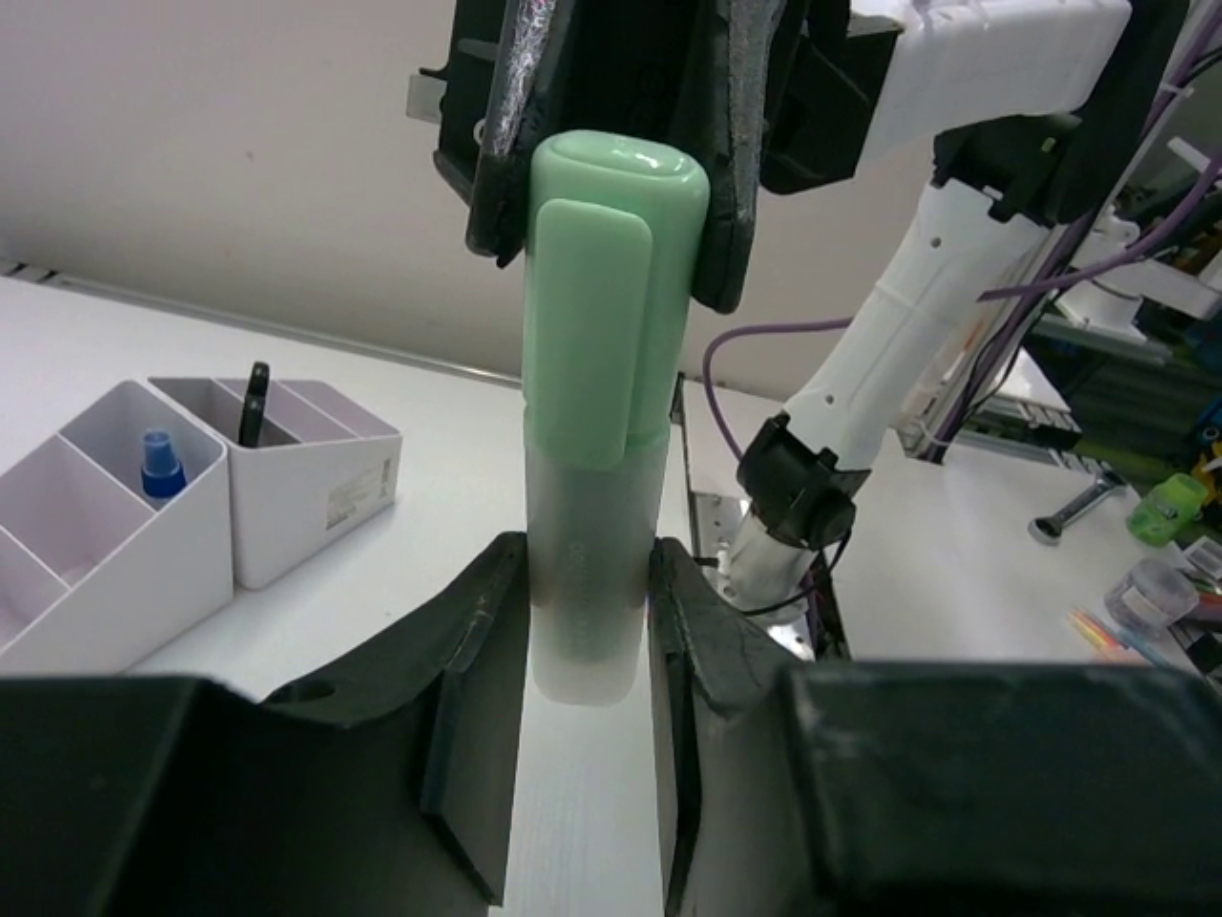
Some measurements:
If the two were slid sideways, each keeping its distance from the camera, until they overlapped in the picture, which of the pale green marker seen at 617,201 or the blue marker seen at 163,478 would be on top?
1. the blue marker 2. the pale green marker
2.

To widen the gap between the blue marker seen at 163,478 and the pale green marker seen at 617,201 by moving only the blue marker seen at 163,478, should it be shoved right or left in the image?
1. left 2. right
1.

If the pale green marker seen at 617,201 slid steadily rightward across the picture while the blue marker seen at 163,478 stayed put, would their side-to-side gap shrink at first?
1. no 2. yes
1.

